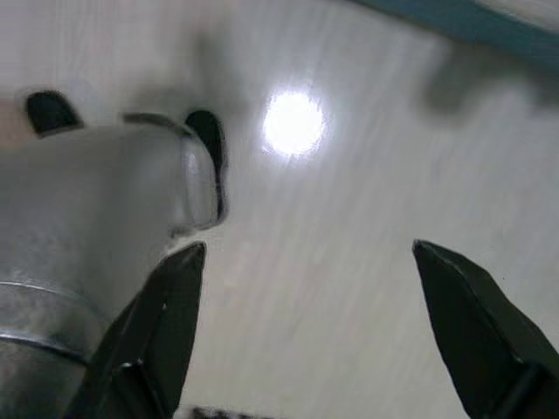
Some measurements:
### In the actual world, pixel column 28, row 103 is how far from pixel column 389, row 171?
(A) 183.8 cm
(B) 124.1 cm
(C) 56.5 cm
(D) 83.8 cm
(C) 56.5 cm

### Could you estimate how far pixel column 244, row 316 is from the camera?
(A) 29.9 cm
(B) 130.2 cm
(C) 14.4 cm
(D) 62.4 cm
(D) 62.4 cm

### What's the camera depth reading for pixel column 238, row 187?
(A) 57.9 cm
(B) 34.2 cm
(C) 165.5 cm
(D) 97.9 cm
(A) 57.9 cm

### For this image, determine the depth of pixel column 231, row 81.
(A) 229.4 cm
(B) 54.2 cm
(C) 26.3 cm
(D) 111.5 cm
(B) 54.2 cm

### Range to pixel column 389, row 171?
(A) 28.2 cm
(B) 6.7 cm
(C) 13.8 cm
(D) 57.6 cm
(D) 57.6 cm

